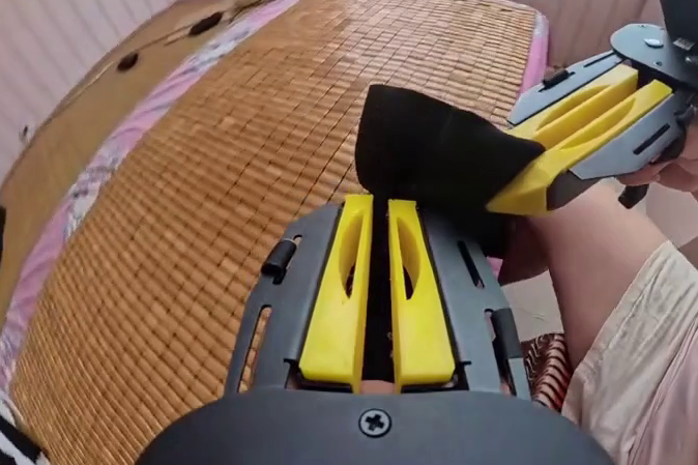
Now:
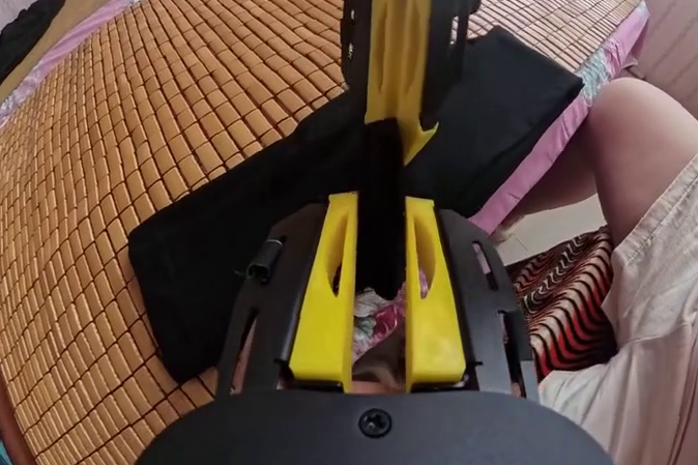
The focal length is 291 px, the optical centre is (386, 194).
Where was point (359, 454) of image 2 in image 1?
on the gripper
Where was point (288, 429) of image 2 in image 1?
on the gripper
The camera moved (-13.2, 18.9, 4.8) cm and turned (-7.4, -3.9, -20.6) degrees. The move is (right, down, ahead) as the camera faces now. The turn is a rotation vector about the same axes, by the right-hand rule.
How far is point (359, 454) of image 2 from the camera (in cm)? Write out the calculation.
Match in image 1: it moves with the camera, so can't triangulate
Depth by eye: about 4.0 cm
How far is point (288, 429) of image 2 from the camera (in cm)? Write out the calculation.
Match in image 1: it moves with the camera, so can't triangulate
Depth by eye: about 4.3 cm
